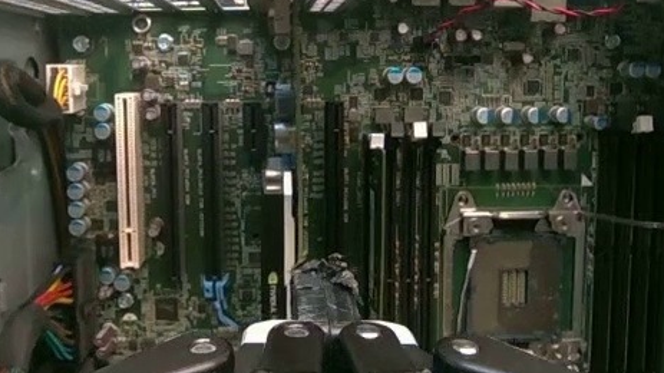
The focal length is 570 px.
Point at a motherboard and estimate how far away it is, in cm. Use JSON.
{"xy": [379, 137], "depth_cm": 27.0}
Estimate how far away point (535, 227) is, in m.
0.29
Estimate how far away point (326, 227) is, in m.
0.29
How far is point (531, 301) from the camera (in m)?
0.30
